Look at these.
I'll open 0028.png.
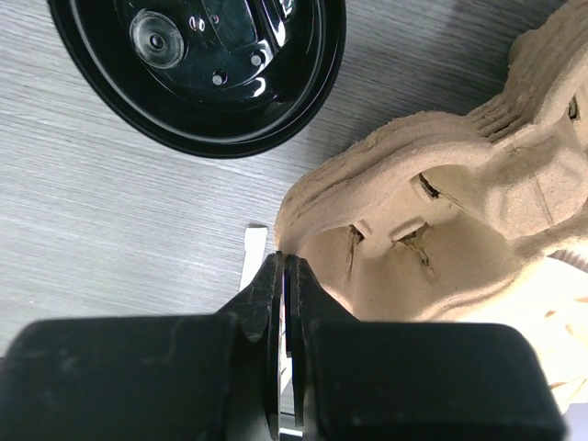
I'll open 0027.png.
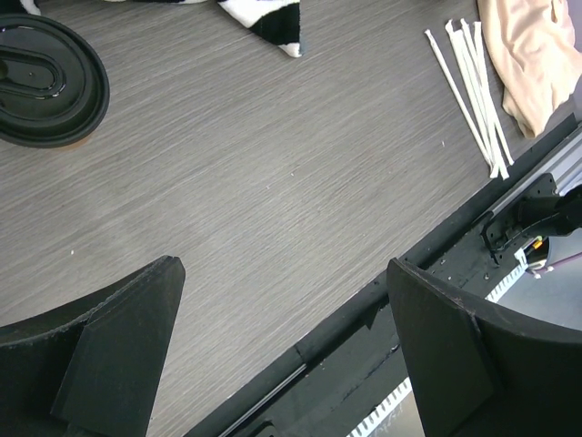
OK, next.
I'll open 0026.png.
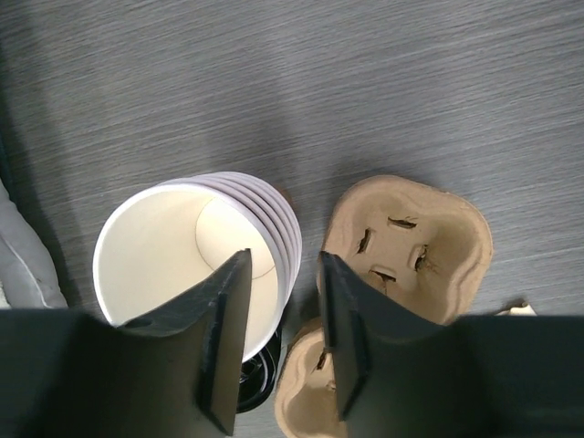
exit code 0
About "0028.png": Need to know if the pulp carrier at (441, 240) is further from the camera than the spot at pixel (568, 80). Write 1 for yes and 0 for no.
1
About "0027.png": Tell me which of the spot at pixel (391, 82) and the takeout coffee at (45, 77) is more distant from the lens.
The spot at pixel (391, 82)
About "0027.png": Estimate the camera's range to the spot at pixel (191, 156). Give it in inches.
About 14.6 inches
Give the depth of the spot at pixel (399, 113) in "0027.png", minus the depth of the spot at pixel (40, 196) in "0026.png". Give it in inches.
6.3 inches
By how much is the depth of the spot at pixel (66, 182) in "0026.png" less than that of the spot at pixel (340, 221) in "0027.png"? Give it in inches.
4.9 inches
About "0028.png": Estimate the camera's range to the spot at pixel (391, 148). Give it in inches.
About 5.2 inches
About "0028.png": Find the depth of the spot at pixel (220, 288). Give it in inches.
About 10.9 inches
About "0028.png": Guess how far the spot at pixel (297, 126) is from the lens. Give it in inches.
About 5.0 inches
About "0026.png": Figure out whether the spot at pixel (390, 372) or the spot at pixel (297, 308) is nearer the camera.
The spot at pixel (390, 372)
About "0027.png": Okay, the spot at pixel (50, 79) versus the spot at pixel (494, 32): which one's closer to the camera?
The spot at pixel (50, 79)
